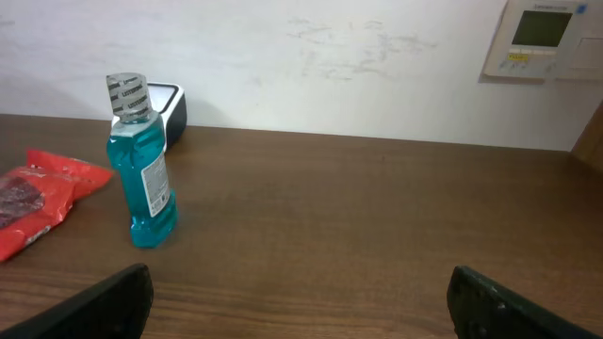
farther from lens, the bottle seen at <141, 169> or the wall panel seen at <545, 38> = The wall panel
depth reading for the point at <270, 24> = 54 cm
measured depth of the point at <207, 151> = 54 cm
